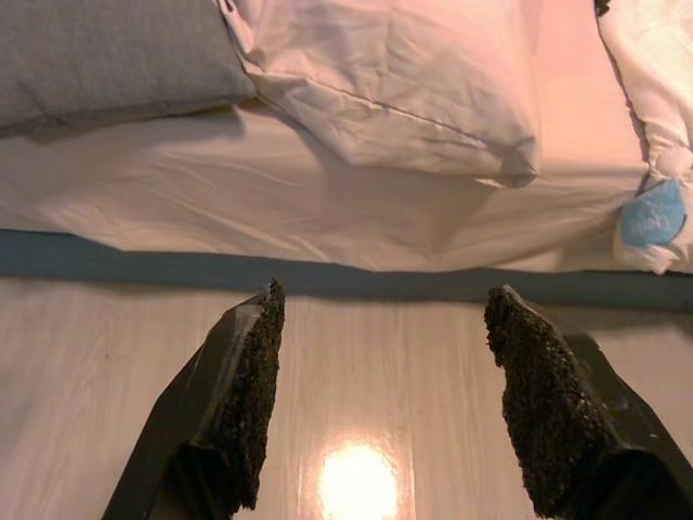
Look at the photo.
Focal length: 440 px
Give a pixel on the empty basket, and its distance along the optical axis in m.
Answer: no empty basket visible
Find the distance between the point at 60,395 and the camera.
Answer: ~0.678 meters
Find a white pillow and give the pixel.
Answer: 401,76
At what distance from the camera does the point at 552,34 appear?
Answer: ~0.551 meters
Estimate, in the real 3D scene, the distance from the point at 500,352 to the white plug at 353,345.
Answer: not in this picture
